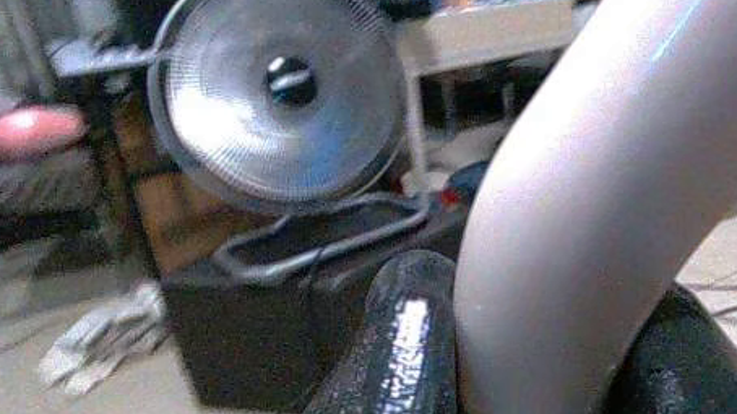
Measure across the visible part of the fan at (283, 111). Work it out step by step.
Real span ≈ 40.6 cm
Endpoints: (173, 154), (400, 67)
Span in pixels = √((400 - 173)² + (154 - 67)²) = 243 px
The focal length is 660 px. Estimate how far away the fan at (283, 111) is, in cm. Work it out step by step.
Distance = focal length × real span / span in pixels = 660 × 40.6 / 243 = 110.3 cm
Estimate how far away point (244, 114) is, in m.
1.064
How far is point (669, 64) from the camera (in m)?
0.059
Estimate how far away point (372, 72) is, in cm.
114.7
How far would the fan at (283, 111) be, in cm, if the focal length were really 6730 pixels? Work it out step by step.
Distance = focal length × real span / span in pixels = 6730 × 40.6 / 243 = 1124.4 cm
